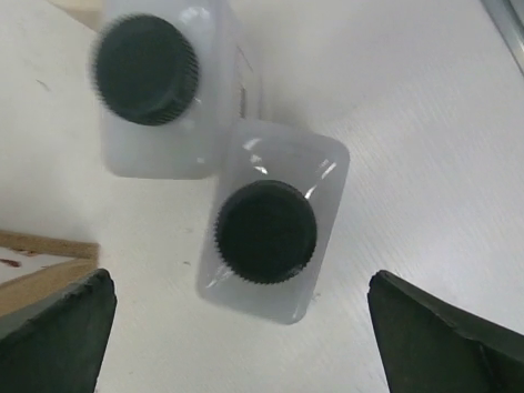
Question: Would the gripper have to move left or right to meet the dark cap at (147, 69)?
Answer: Relative to the gripper, the dark cap at (147, 69) is on the left.

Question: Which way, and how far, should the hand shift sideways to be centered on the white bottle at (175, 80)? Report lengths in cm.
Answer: The left/right gap between the gripper fingers and the white bottle at (175, 80) measures 2.1 cm left.

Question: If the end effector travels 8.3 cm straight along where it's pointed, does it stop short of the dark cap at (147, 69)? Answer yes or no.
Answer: No

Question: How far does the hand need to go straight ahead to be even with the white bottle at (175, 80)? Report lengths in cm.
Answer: Depth-wise, along the approach, the white bottle at (175, 80) lies in front of the fingers by 4.3 cm.

